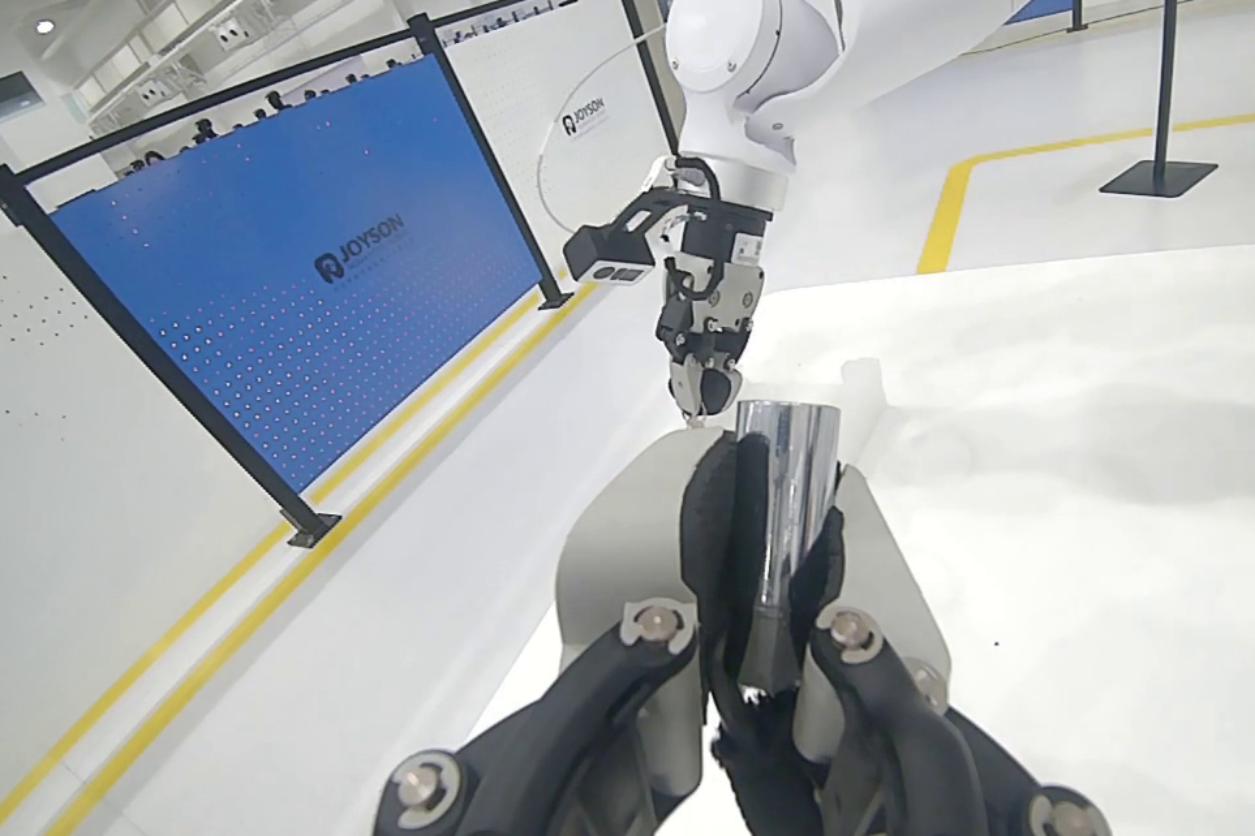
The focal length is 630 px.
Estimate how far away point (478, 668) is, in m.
1.31
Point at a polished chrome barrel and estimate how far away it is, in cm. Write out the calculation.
Location: (799, 435)
Endpoints: (788, 403), (788, 689)
Span in pixels = 689 - 403 = 286 px
Real span: about 5.0 cm
Distance from the camera = focal length * real span / span in pixels = 630 * 5.0 / 286 = 11.0 cm
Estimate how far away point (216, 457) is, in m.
1.81
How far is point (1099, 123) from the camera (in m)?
2.65
